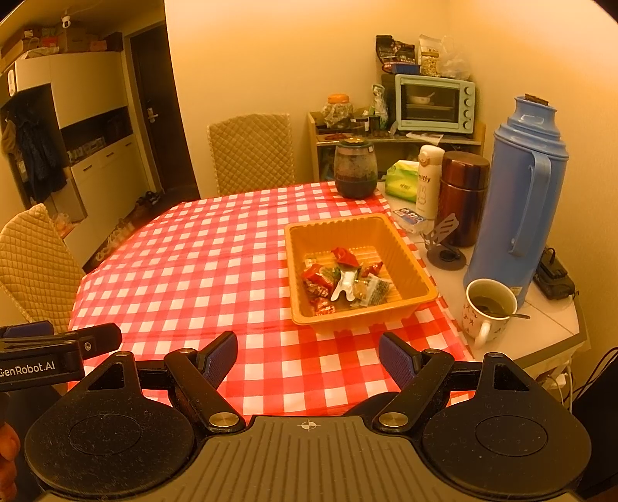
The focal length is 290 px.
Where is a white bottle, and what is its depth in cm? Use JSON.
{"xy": [430, 157], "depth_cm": 59.8}
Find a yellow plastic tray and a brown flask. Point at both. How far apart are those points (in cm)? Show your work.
Yellow plastic tray: pixel (372, 238), depth ≈ 60.7 cm
Brown flask: pixel (464, 180), depth ≈ 50.8 cm
Gap across the image ≈ 21.4 cm
Depth gap = 60.7 - 50.8 = 9.9 cm
Straight-line distance = sqrt(gap across the image^2 + depth gap^2) = sqrt(21.4^2 + 9.9^2) = 23.6 cm
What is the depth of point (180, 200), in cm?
293.7
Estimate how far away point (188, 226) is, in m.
0.780
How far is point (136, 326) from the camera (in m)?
0.481
